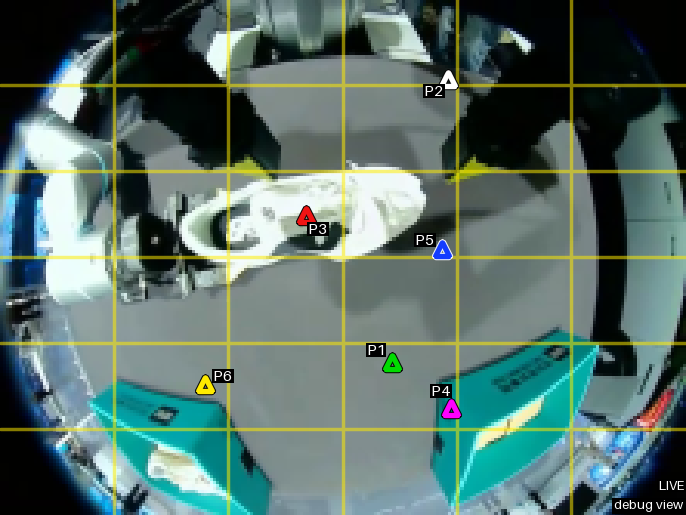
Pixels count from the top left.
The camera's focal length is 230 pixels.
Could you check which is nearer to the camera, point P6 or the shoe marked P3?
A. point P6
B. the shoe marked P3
B. the shoe marked P3
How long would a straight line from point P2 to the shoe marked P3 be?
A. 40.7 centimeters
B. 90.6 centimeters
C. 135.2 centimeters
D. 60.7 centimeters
A. 40.7 centimeters
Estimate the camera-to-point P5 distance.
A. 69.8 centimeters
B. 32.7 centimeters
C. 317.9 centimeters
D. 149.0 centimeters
B. 32.7 centimeters
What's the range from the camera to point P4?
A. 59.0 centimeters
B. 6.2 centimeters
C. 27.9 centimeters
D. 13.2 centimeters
C. 27.9 centimeters
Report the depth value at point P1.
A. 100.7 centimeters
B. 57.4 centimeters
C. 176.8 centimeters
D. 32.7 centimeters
D. 32.7 centimeters
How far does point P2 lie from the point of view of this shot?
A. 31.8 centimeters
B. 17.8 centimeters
A. 31.8 centimeters
